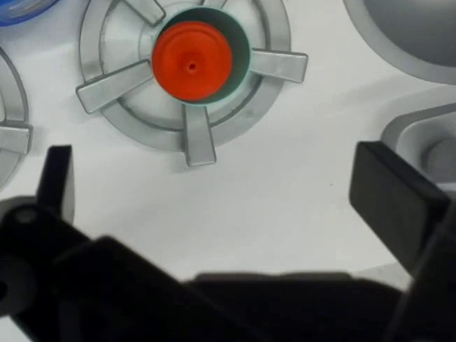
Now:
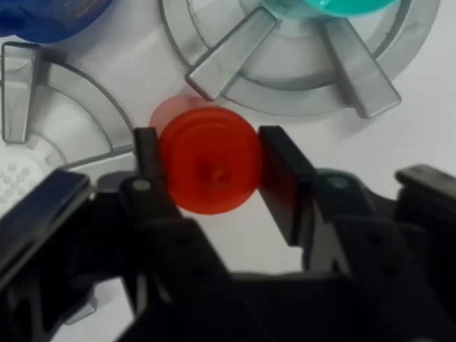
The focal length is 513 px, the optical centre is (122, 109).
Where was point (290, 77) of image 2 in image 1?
[153, 116]
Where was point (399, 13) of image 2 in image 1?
[245, 100]
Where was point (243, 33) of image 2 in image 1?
[129, 73]
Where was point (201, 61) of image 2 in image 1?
[93, 81]
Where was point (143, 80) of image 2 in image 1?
[49, 76]
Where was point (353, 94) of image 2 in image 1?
[187, 146]
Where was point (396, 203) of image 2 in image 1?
on the gripper
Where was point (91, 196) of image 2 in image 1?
on the gripper
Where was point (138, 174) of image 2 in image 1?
on the gripper
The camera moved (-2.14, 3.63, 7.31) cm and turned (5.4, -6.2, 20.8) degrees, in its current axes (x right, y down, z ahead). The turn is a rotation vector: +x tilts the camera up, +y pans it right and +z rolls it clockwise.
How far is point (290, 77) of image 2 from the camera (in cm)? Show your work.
Same point in image 1: (153, 116)
Lens distortion: small
Without the rotation = (153, 116) rotated by (-5.4, 6.2, -20.8) degrees = (218, 142)
Parallax in x = 218 - 290 = -72 px
Pixels from centre = 218 - 122 = 96 px
Depth = (focal length * move right - pixels from centre * move ahead) / parallax = (513 * (-2.14) - 96 * 7.31) / (-72) = (-1097.82 - 701.76) / (-72) = -1799.58 / (-72) = 25.0 cm
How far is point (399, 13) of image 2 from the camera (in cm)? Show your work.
Same point in image 1: (245, 100)
Lens distortion: small
Without the rotation = (245, 100) rotated by (-5.4, 6.2, -20.8) degrees = (301, 93)
Parallax in x = 301 - 399 = -98 px
Pixels from centre = 301 - 122 = 179 px
Depth = (focal length * move right - pixels from centre * move ahead) / parallax = (513 * (-2.14) - 179 * 7.31) / (-98) = (-1097.82 - 1308.49) / (-98) = -2406.31 / (-98) = 24.6 cm
